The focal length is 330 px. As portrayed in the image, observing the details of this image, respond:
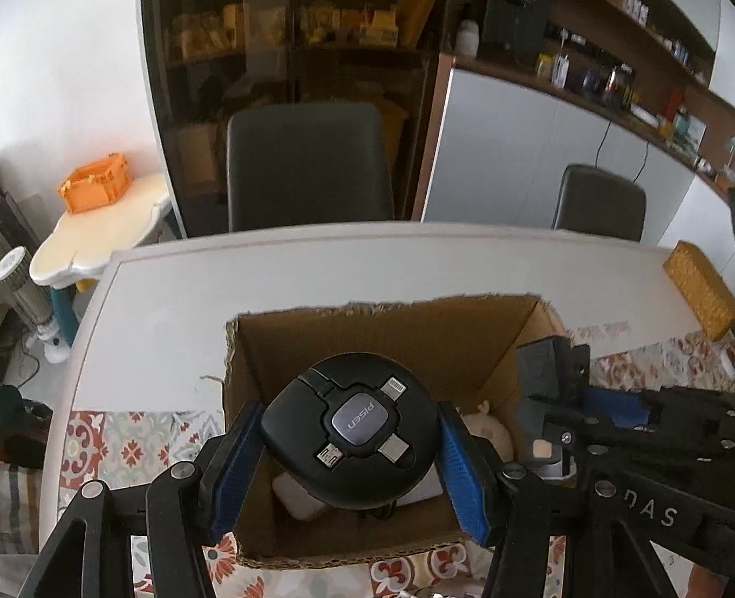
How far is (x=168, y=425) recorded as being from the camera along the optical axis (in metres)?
0.282

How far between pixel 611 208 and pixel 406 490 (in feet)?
2.782

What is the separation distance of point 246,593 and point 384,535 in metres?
0.135

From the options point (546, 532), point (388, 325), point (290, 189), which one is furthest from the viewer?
point (290, 189)

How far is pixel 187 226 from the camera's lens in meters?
1.078

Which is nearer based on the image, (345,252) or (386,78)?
(345,252)

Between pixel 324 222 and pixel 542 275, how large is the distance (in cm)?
51.8

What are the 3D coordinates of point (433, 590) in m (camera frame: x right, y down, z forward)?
(0.060, 0.239, 0.192)

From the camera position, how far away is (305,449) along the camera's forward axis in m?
0.087

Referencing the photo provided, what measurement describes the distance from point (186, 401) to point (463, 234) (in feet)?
1.591

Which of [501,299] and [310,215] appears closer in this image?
[501,299]

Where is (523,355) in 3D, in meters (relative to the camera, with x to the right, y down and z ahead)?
(0.080, 0.028, 0.155)

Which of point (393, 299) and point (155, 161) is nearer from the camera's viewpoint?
point (393, 299)

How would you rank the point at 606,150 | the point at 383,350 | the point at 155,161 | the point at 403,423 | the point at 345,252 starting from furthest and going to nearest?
1. the point at 155,161
2. the point at 606,150
3. the point at 345,252
4. the point at 383,350
5. the point at 403,423

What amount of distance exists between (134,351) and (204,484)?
367mm

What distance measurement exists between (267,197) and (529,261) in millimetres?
580

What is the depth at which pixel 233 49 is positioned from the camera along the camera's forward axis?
70.3 centimetres

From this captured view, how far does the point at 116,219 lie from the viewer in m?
0.921

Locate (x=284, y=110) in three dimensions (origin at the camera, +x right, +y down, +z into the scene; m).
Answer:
(-0.182, -0.437, 0.659)

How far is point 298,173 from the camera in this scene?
72.9 cm

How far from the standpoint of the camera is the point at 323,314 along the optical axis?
20.7 centimetres

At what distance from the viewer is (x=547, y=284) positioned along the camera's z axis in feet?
1.603

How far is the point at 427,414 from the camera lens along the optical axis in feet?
0.322
